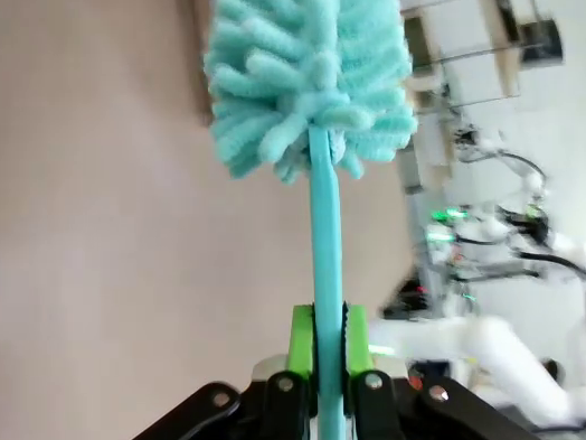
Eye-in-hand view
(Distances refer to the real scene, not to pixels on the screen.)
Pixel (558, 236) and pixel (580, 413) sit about 496 millimetres from each other.
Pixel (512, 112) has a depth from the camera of 3279 millimetres.
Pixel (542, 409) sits 778 millimetres from the camera.
